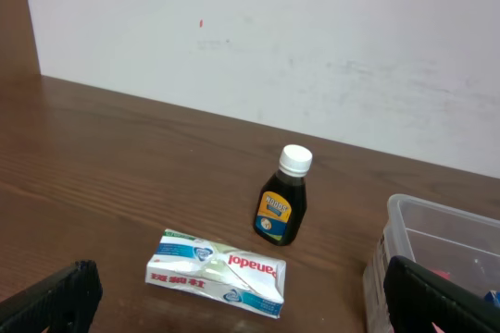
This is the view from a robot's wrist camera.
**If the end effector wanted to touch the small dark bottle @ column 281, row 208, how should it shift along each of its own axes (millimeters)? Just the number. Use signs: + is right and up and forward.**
[48, -105, 193]

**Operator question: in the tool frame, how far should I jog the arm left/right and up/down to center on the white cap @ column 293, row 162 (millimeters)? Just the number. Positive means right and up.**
[56, -51]

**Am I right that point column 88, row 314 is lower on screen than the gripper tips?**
yes

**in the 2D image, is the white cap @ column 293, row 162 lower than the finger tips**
no

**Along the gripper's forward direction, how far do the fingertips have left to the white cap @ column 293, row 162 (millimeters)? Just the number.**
192

